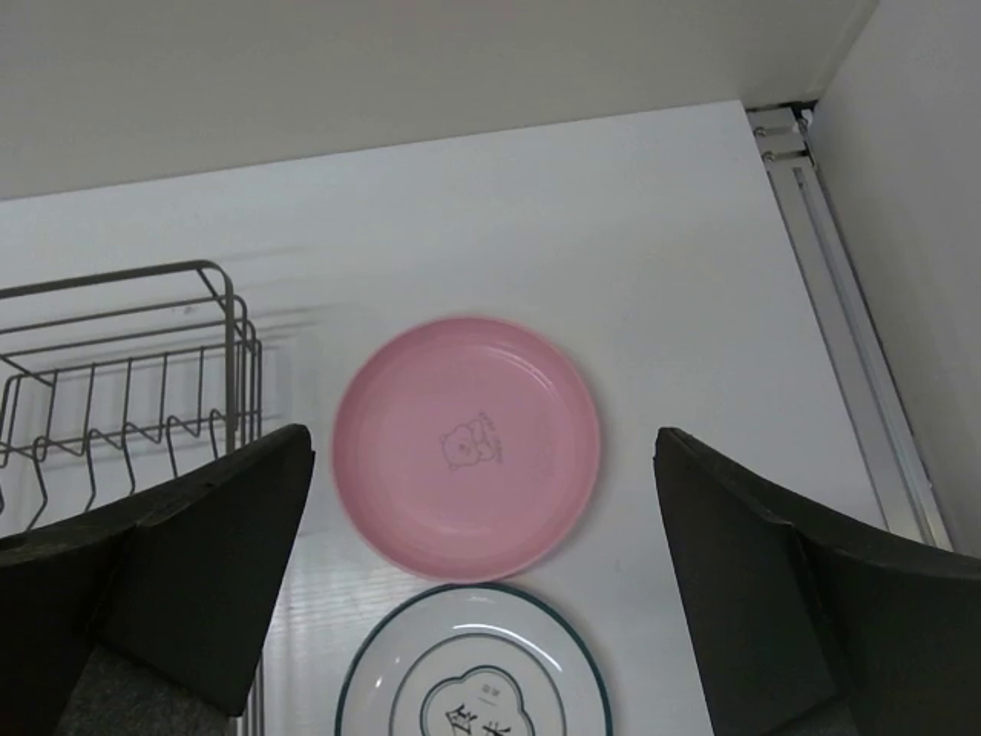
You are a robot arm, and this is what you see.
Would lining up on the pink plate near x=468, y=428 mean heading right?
Nope.
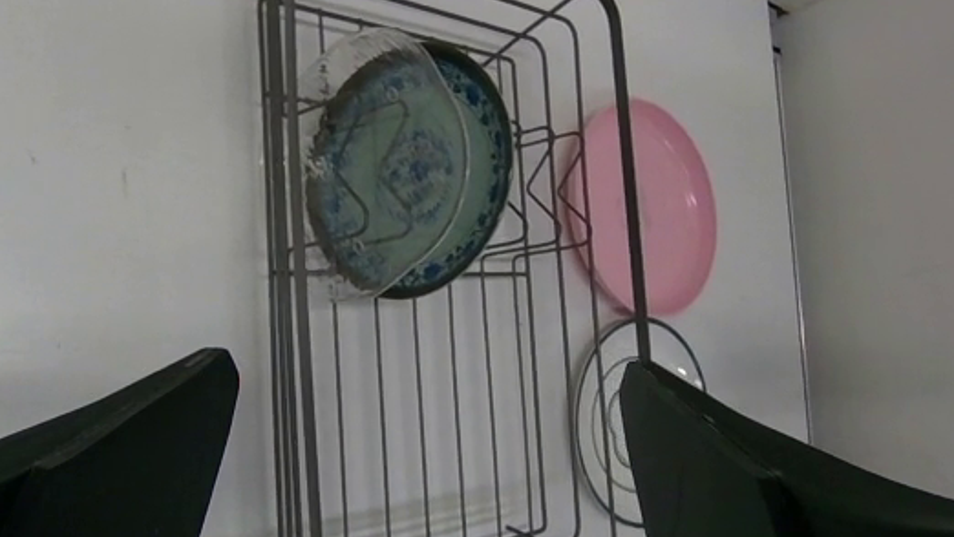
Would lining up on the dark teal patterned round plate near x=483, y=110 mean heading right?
Yep.
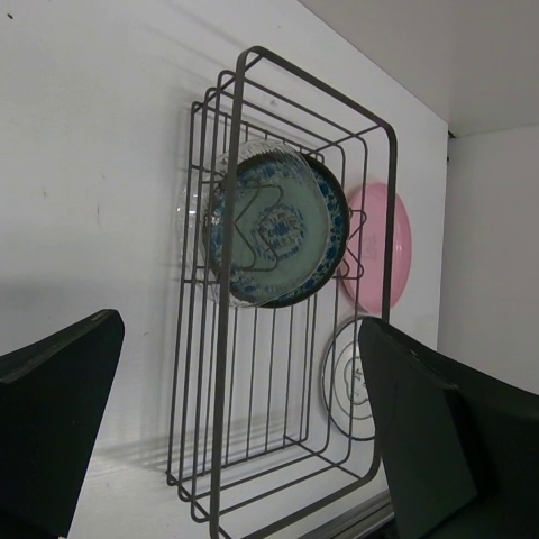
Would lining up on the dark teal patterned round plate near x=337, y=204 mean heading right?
Yep.
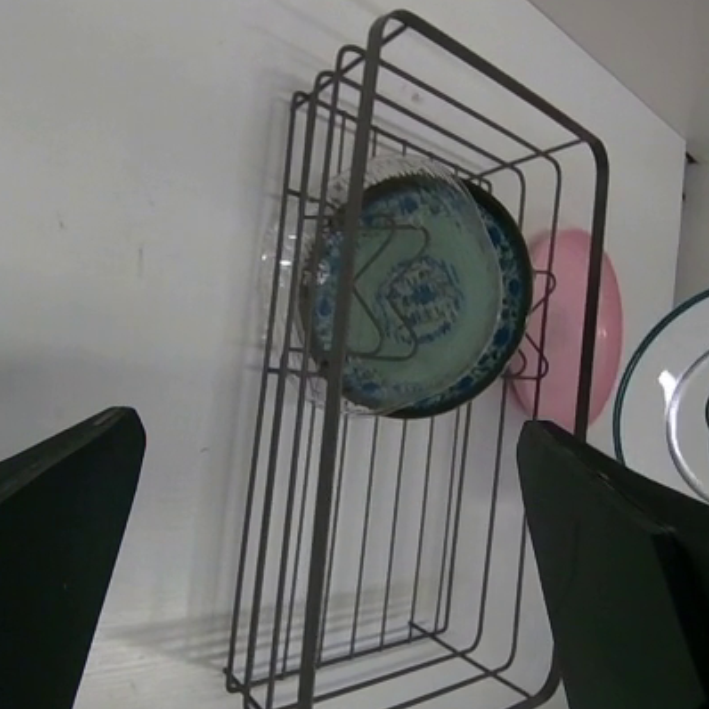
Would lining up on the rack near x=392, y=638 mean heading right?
Yep.
